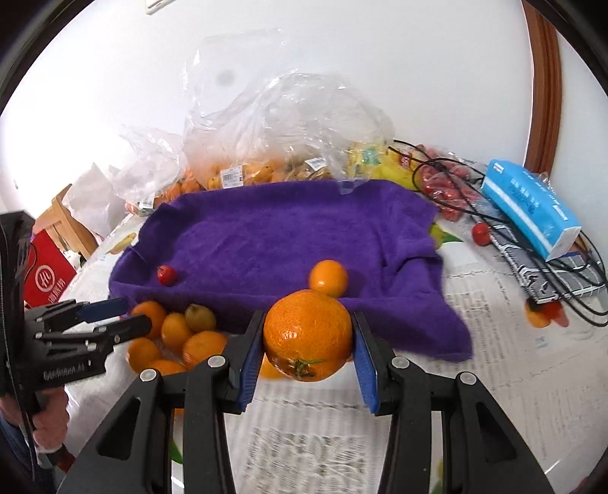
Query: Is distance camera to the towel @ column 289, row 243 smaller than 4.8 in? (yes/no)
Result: No.
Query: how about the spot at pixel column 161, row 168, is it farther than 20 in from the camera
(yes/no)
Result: No.
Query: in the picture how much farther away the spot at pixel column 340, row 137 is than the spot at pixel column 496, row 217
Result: Approximately 2.7 in.
